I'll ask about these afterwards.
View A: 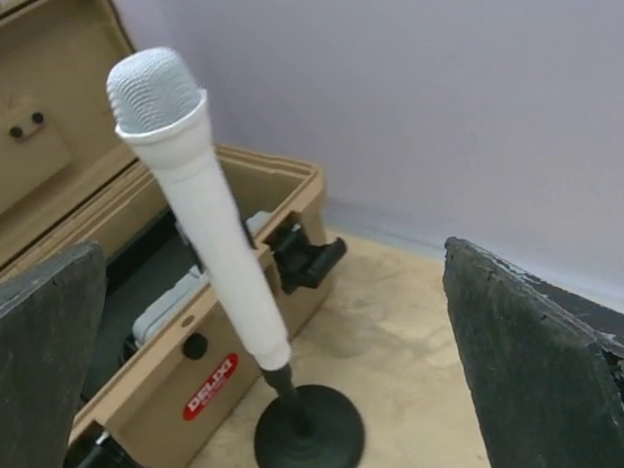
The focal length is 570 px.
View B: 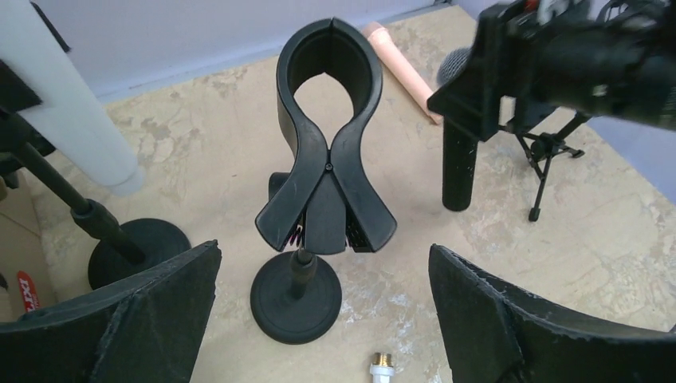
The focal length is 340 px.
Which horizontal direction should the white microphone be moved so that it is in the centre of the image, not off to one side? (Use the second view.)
right

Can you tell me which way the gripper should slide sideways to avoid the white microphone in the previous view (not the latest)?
right

